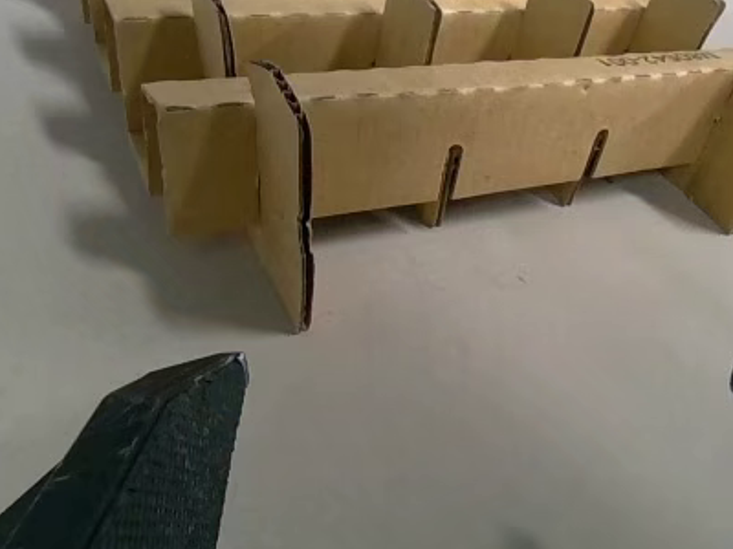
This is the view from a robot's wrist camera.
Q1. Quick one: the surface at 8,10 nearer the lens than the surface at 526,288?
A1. No

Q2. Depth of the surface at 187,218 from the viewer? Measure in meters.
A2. 0.158 m

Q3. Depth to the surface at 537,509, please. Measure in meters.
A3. 0.125 m

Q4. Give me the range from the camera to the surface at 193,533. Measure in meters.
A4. 0.082 m

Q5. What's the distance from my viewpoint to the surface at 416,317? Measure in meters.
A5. 0.159 m

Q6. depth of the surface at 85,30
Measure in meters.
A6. 0.242 m

